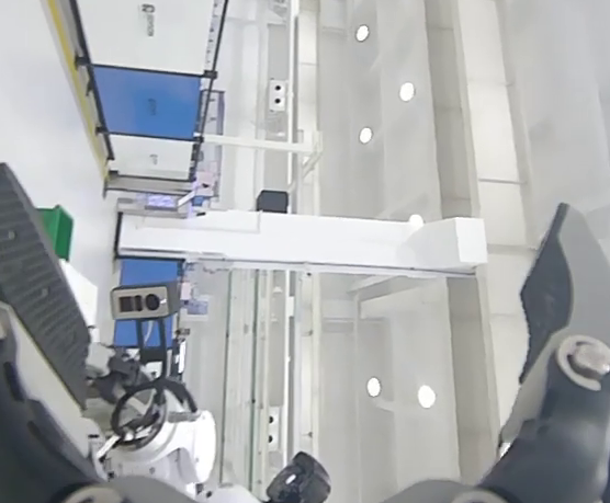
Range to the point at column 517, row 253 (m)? Around 5.21 m.
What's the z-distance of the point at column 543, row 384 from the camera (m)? The depth is 0.08 m.
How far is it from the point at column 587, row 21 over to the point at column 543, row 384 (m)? My estimate is 5.36 m.
